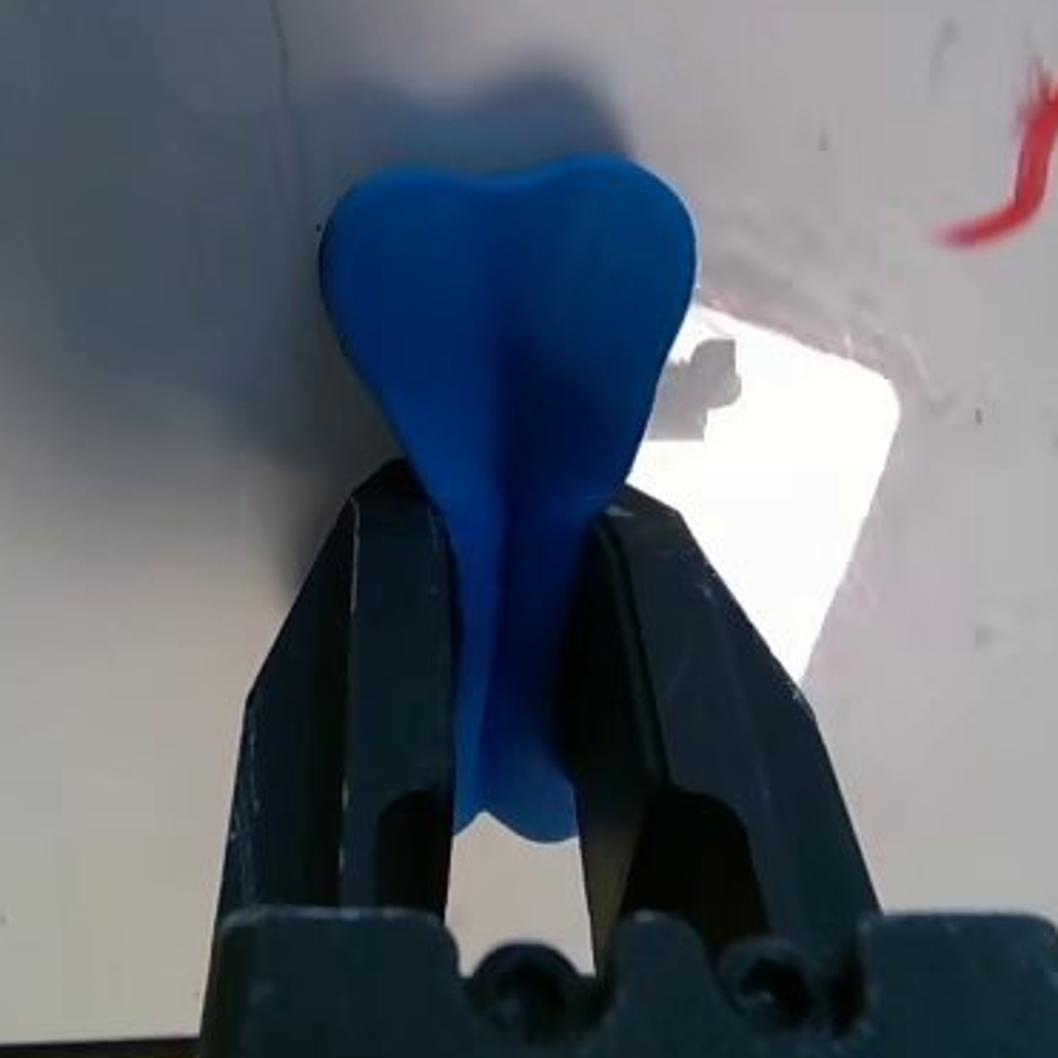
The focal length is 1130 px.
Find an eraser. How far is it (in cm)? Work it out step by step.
Position in the image: (514, 355)
Edge pixels: (503, 174), (548, 839)
Apparent span = √((548 − 503)² + (839 − 174)²) = 667 px
Real span ≈ 6.9 cm
Depth = focal length × real span ÷ apparent span = 1130 × 6.9 ÷ 667 = 11.7 cm
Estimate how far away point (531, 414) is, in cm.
10.8
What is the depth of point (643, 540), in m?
0.103
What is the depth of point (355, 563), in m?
0.098
